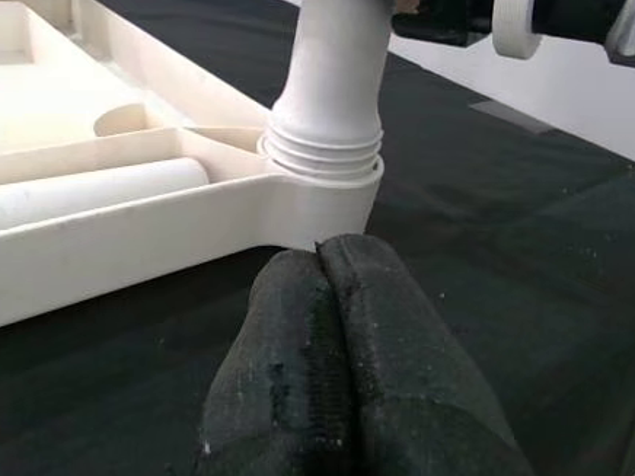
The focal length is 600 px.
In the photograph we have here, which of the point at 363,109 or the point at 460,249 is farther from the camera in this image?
the point at 460,249

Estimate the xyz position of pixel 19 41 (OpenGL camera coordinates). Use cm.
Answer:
(-20.2, 13.3, -38.8)

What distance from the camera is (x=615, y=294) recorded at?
12.28 inches

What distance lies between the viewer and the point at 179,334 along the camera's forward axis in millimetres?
231

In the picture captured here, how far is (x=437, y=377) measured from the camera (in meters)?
0.06

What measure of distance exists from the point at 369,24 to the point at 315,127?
0.05 metres

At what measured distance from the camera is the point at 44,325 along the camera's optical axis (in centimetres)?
22.2

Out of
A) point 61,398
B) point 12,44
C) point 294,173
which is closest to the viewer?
point 61,398

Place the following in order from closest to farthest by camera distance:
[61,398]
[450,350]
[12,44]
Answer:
[450,350], [61,398], [12,44]

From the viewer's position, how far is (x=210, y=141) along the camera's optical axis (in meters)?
0.27

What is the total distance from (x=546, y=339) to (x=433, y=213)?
107 mm

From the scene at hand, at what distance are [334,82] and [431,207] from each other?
0.14 metres

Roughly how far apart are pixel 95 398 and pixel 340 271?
0.15 meters

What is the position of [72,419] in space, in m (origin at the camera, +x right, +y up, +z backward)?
(-0.081, -0.060, -0.195)

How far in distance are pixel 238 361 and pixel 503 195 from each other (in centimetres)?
34.8

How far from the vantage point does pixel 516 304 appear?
291 mm

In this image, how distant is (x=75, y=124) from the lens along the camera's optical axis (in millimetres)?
260

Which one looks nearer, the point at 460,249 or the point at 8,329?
the point at 8,329

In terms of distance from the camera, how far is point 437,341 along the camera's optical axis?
2.73 inches

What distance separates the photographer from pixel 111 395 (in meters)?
0.20

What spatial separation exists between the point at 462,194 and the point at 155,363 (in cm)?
23.5

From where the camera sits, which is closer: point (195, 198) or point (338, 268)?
point (338, 268)

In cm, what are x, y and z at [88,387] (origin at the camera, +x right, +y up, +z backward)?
(-7.9, -5.2, -20.6)
